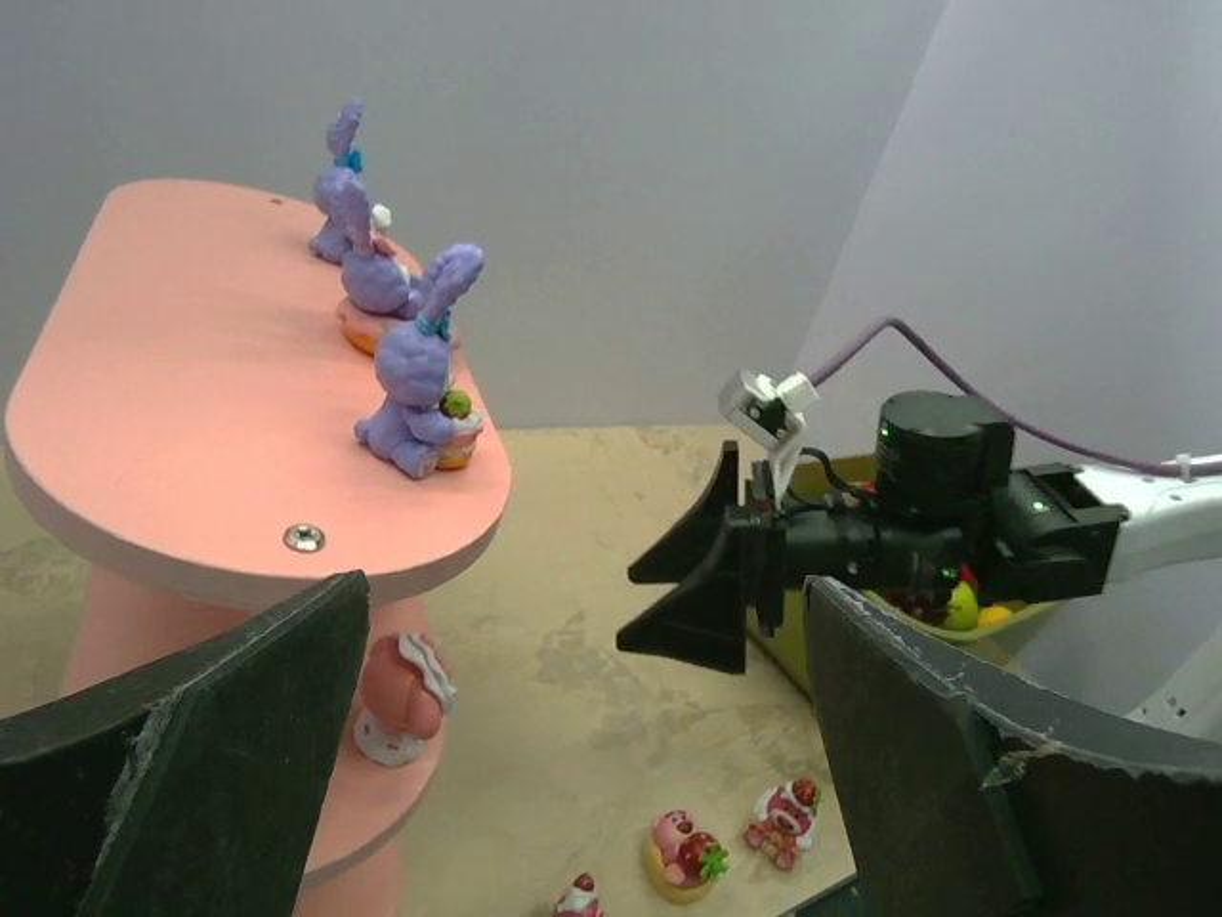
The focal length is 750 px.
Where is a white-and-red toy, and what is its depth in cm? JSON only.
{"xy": [787, 810], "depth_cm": 59.5}
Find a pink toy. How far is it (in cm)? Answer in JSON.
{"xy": [409, 692], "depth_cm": 34.7}
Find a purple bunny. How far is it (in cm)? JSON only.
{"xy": [409, 430], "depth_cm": 29.1}
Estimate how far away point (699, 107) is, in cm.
93.8
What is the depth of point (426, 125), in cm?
78.9
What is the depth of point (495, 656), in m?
0.707
